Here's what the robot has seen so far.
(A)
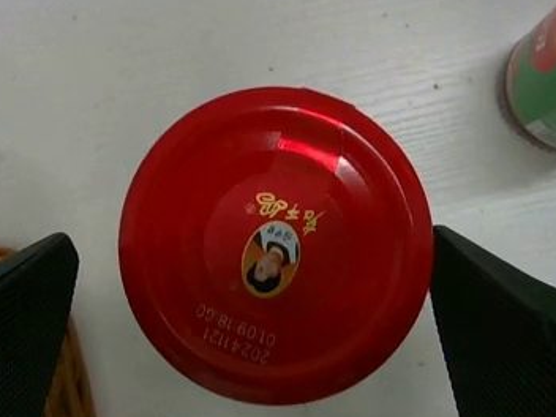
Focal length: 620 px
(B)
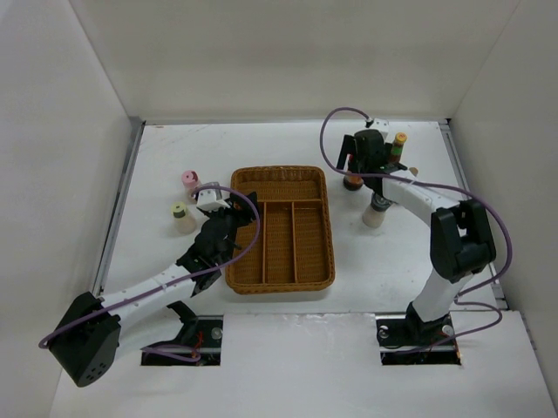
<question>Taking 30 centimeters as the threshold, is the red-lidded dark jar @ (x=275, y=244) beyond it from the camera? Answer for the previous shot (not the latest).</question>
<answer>nope</answer>
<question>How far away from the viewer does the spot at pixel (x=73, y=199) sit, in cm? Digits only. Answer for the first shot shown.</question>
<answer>27.3</answer>
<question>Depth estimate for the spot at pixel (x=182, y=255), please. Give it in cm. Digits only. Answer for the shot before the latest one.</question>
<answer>13.0</answer>
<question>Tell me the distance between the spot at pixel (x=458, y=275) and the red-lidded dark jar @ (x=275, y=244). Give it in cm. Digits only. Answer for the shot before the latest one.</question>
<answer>3.7</answer>
